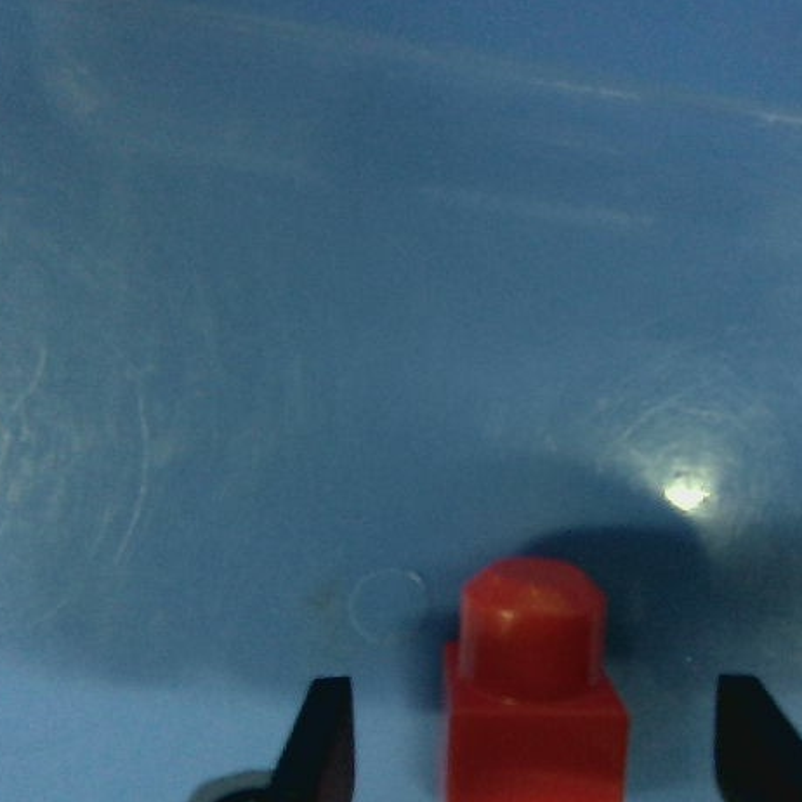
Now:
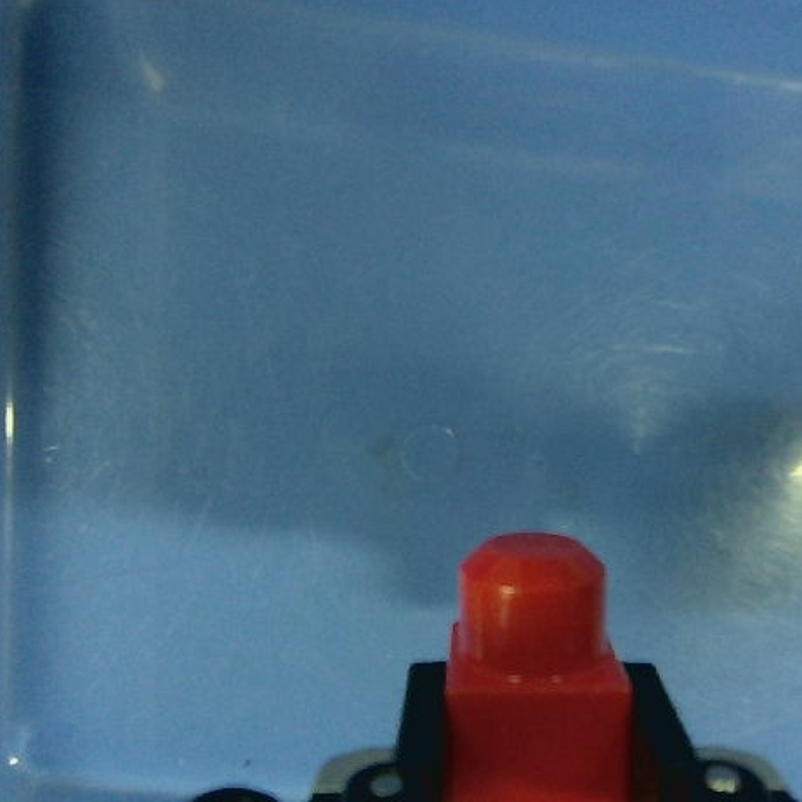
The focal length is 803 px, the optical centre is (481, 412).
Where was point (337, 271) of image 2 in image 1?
[265, 353]
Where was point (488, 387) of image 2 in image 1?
[471, 514]
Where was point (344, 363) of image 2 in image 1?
[272, 479]
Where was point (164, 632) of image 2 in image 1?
out of view
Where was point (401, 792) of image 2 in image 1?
on the gripper
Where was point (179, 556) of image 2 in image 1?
[37, 738]
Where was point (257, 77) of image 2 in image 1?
[156, 82]
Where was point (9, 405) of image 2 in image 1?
out of view
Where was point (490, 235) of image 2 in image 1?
[478, 308]
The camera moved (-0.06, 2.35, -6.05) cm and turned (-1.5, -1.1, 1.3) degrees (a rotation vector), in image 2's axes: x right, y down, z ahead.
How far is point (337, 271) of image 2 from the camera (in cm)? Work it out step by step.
Match in image 1: (265, 353)
Lens distortion: small
Without the rotation = (265, 353) rotated by (1.5, 1.1, -1.3) degrees = (279, 337)
Shift in y = 337 − 271 = 66 px
Pixels from centre = 337 − 412 = -75 px
Depth = (focal length × move down − pixels from centre × move ahead) / shift = (803 × 2.35 − (-75) × (-6.05)) / 66 = (1887.05 − 453.75) / 66 = 1433.3 / 66 = 21.7 cm
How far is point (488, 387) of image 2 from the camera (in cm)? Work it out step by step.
Match in image 1: (471, 514)
Lens distortion: small
Without the rotation = (471, 514) rotated by (1.5, 1.1, -1.3) degrees = (488, 493)
Shift in y = 493 − 387 = 106 px
Pixels from centre = 493 − 412 = 81 px
Depth = (focal length × move down − pixels from centre × move ahead) / shift = (803 × 2.35 − 81 × (-6.05)) / 106 = (1887.05 − (-490.05)) / 106 = 2377.1 / 106 = 22.4 cm
